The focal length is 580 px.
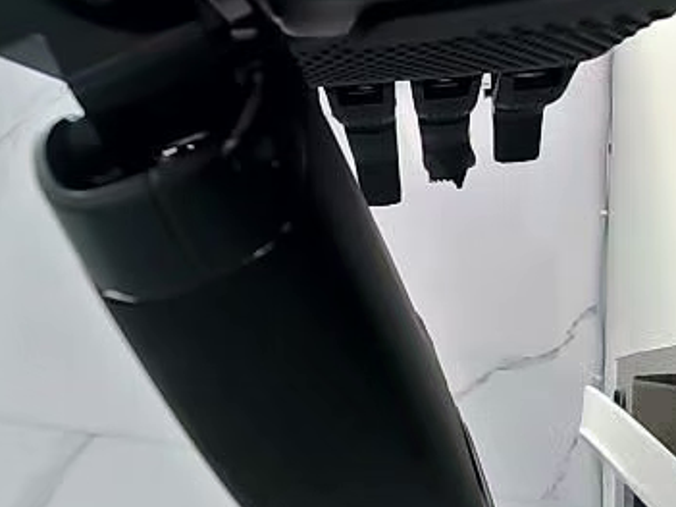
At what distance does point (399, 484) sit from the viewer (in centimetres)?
6.9

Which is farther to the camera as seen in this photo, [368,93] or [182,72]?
[368,93]

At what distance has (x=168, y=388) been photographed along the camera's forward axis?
6.5 cm

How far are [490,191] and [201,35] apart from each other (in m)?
0.711

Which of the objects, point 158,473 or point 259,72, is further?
point 158,473

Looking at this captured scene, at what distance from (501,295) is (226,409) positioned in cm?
67.3

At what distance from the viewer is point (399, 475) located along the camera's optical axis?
0.069 metres

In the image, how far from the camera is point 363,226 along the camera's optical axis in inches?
2.53

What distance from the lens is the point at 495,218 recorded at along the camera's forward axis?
2.370 ft

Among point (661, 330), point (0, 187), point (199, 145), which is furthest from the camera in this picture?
point (0, 187)

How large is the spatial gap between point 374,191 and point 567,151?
2.039 ft

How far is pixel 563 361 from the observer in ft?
2.183

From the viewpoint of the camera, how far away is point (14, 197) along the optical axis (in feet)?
2.801

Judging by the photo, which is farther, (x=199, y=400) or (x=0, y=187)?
(x=0, y=187)

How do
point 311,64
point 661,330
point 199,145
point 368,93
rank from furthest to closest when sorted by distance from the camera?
point 661,330 > point 368,93 > point 311,64 > point 199,145

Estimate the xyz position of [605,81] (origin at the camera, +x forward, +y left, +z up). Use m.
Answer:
(0.720, -0.347, 0.220)

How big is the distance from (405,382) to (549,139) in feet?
2.386

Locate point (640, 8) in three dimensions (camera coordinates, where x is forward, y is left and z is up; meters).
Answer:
(0.060, -0.033, 0.027)

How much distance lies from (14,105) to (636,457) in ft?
3.079

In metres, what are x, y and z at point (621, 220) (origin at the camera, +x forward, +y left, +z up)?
(0.625, -0.315, 0.036)

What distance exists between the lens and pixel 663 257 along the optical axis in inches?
18.08

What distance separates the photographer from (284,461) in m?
0.066

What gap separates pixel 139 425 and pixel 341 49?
73.8 centimetres
